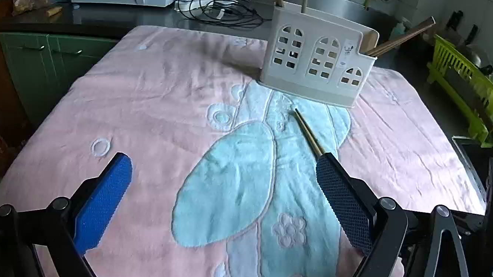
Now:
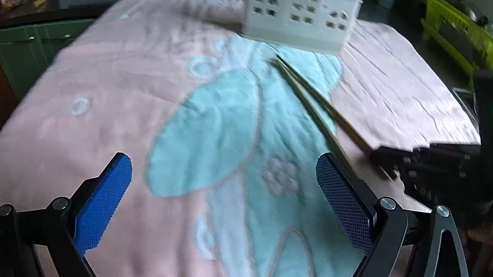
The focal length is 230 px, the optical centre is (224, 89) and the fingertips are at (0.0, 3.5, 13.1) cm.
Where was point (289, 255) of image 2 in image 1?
out of view
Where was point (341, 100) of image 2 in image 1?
[348, 157]
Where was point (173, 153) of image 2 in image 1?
[196, 206]
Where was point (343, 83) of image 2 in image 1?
[351, 139]
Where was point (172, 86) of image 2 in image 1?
[193, 137]
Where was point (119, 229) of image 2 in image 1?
[148, 273]
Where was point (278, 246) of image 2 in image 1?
out of view
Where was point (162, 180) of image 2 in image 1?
[187, 231]
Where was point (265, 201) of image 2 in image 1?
[276, 252]
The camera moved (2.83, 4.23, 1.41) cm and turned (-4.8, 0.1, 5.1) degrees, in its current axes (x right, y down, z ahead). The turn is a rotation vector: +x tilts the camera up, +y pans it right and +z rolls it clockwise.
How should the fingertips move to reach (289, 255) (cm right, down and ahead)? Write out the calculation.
In image 1: out of view, so can't triangulate
Depth by eye ≈ 13.5 cm
Right of the camera ≈ 4.9 cm
Down from the camera ≈ 12.5 cm
From the fingertips = (right, down, depth) - fingertips = (4.9, 12.5, 13.5) - (0.0, 3.5, 13.1) = (4.9, 9.0, 0.4) cm
Is that point where the fingertips would close? no
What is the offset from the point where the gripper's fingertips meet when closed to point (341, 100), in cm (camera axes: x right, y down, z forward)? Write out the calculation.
In image 1: (348, 157)
Lens distortion: too large to triangulate
Depth by eye ≈ 27.3 cm
Right of the camera ≈ 15.3 cm
Down from the camera ≈ 1.4 cm
From the fingertips = (right, down, depth) - fingertips = (15.3, 1.4, 27.3) - (0.0, 3.5, 13.1) = (15.3, -2.1, 14.2) cm
Is that point where the fingertips would close? no
